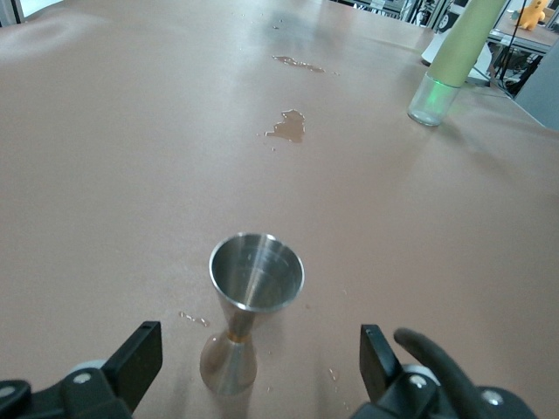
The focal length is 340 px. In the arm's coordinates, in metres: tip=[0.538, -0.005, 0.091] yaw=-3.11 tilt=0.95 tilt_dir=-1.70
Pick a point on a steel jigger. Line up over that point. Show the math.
Steel jigger: at (250, 310)
Going straight down, the gripper lands at: (237, 410)
Gap right in the image ≈ -0.009 m (measured in the arm's xy plane; from this camera angle, the point appears right of the landing spot)
Gap up in the image ≈ 0.006 m
Image right, in the arm's axes = (cos(yaw), sin(yaw)) = (cos(-3.11), sin(-3.11)) = (-1.000, -0.032)
Image up, in the arm's axes = (-sin(yaw), cos(yaw)) = (0.032, -1.000)
Move = gap right × image right + gap up × image up = -0.009 × (-1.000, -0.032) + 0.006 × (0.032, -1.000) = (0.009, -0.006) m
New position = tip + move = (0.538, -0.005) + (0.009, -0.006) = (0.547, -0.011) m
Length of the move = √(0.009² + (-0.006)²) = 0.011 m
Lined up before the move (within 0.02 m)? 0.011 < 0.02, so yes
